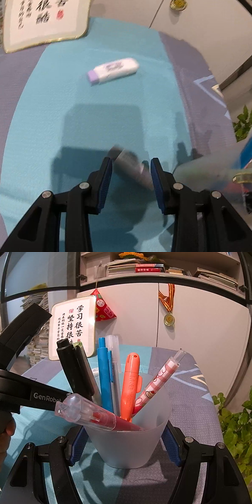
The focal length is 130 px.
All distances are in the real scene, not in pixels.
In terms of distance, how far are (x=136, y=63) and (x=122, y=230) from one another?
22.2cm

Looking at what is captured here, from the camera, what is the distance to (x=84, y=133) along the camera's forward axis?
14.0cm

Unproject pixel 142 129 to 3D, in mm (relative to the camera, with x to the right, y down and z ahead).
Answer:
(21, 4, 161)

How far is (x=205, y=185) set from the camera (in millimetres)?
92

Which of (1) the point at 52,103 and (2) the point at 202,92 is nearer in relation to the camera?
(1) the point at 52,103

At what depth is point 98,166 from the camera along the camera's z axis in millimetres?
130

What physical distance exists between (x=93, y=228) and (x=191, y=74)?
12.57 inches

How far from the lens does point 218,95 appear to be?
0.812 ft

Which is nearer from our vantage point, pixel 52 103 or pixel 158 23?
pixel 52 103

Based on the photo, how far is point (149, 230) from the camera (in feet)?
0.36

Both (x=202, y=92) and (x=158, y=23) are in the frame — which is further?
(x=158, y=23)

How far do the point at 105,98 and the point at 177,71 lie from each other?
0.17 meters

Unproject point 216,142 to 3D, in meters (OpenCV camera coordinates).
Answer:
(0.160, 0.029, 0.188)

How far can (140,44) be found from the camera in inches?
9.61

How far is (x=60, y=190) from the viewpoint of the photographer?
0.11 meters

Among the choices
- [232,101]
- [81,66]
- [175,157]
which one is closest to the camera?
[175,157]

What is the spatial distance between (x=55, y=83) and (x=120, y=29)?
21.9 centimetres

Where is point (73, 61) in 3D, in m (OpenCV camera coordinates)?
(-0.085, -0.102, 0.178)

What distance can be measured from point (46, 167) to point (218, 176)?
162 millimetres

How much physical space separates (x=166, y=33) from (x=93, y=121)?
537mm

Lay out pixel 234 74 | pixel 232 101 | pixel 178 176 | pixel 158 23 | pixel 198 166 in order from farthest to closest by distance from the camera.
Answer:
1. pixel 232 101
2. pixel 234 74
3. pixel 158 23
4. pixel 178 176
5. pixel 198 166

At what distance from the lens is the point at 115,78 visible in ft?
0.60

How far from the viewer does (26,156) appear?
0.363 feet
